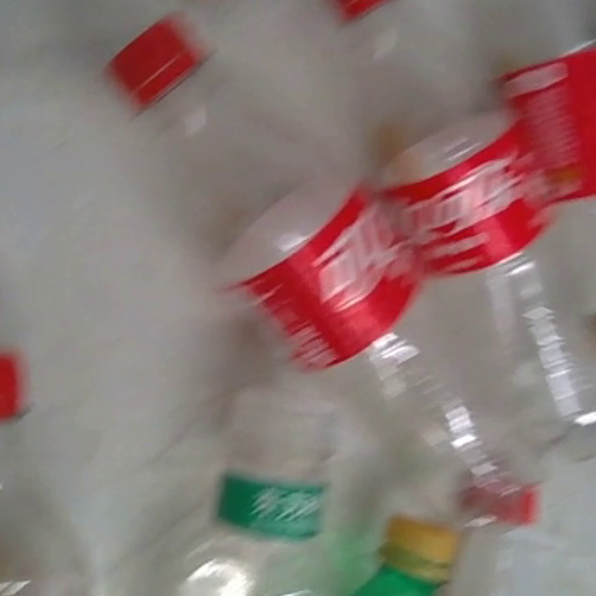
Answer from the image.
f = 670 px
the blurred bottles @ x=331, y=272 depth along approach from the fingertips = 132 millimetres.
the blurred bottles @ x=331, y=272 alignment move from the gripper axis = 9 millimetres to the right / 22 millimetres down.
